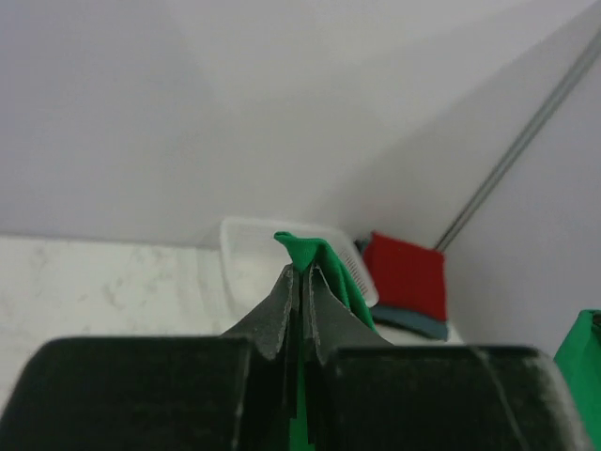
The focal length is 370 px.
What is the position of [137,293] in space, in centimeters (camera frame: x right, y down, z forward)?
(-35.0, 13.9, 76.0)

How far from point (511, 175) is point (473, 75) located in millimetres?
327

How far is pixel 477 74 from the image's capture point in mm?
805

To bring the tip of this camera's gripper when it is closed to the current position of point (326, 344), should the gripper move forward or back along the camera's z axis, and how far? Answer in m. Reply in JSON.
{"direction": "back", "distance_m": 0.077}

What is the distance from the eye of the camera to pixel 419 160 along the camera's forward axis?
930 millimetres

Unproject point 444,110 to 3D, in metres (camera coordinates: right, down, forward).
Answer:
(0.321, -0.269, 0.846)

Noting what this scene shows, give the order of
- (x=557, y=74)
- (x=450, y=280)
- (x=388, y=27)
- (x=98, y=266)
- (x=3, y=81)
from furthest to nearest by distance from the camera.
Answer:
1. (x=450, y=280)
2. (x=557, y=74)
3. (x=98, y=266)
4. (x=388, y=27)
5. (x=3, y=81)

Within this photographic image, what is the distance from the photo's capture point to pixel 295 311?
9.7cm

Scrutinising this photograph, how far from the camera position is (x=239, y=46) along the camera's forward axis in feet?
2.087

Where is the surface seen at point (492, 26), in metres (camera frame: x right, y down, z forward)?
(0.379, -0.407, 0.739)

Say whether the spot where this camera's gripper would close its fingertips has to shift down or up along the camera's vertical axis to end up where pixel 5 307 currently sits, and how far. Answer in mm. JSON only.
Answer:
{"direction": "down", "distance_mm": 124}

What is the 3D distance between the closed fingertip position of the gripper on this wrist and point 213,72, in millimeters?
606

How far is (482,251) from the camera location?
41.39 inches

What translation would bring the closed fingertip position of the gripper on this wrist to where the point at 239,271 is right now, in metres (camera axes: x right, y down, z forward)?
(-0.161, 0.090, 0.758)

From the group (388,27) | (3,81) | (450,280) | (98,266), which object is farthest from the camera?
(450,280)

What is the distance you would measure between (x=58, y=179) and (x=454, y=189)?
3.144 ft

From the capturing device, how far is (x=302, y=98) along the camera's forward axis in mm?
733

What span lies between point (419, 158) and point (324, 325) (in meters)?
0.908

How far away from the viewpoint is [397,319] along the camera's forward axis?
2.934 ft

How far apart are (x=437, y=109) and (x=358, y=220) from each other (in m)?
0.346

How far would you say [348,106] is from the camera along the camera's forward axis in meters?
0.773

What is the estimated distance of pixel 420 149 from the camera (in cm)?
90.6

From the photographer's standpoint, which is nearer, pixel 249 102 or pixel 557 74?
pixel 249 102

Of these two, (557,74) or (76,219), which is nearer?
(76,219)

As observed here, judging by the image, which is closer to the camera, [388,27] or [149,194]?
[388,27]

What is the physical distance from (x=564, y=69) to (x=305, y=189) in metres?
0.675

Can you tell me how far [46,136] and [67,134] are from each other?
3.4 centimetres
